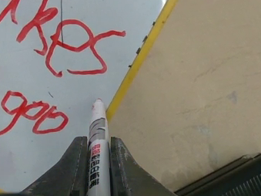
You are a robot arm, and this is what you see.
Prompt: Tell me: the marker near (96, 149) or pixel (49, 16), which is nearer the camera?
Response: the marker near (96, 149)

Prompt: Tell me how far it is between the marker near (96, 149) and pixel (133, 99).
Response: 27.2 centimetres

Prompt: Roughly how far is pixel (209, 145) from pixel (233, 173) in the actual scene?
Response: 6.5 centimetres

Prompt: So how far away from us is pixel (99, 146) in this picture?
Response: 12.9 centimetres

